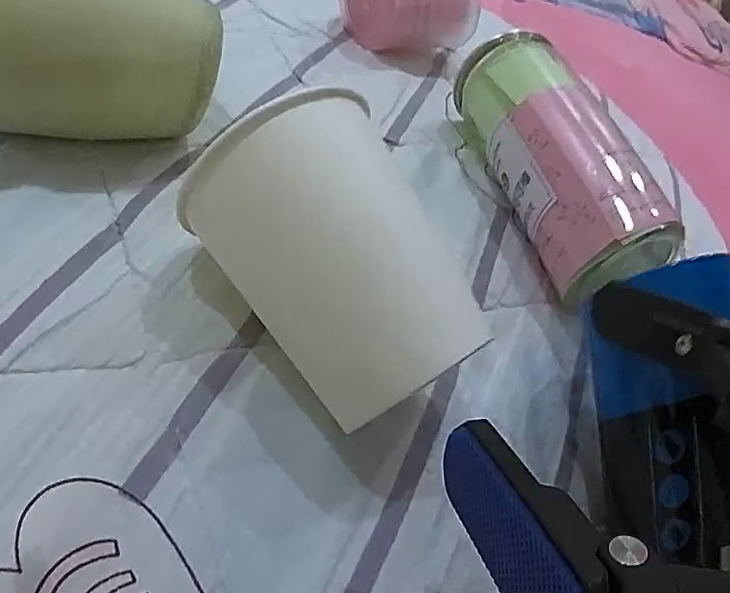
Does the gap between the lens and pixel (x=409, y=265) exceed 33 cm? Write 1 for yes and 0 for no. 0
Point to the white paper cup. (x=328, y=251)
